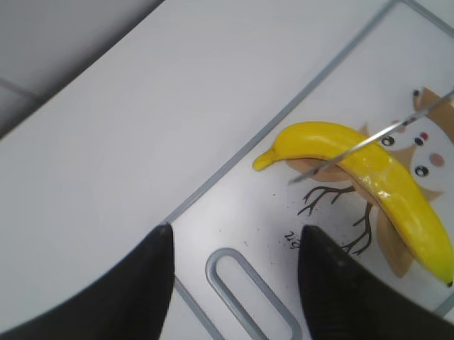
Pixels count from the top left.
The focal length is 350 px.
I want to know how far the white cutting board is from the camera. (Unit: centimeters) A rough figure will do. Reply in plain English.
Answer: It's 33 centimeters away.
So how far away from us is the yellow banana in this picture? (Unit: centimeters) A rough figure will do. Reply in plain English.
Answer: Its depth is about 29 centimeters.
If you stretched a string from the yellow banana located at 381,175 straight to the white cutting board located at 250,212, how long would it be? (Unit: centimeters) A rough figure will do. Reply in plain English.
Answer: Roughly 12 centimeters.
